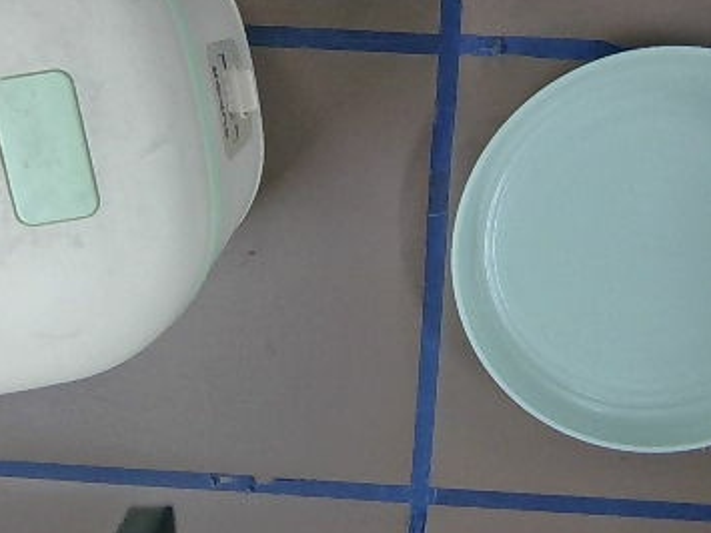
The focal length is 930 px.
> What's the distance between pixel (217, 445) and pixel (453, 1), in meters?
0.265
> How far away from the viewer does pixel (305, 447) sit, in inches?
20.0
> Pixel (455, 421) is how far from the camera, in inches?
19.6
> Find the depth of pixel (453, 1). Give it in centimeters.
43.4
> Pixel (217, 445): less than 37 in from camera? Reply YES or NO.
YES.
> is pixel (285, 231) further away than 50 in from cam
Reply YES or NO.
NO.
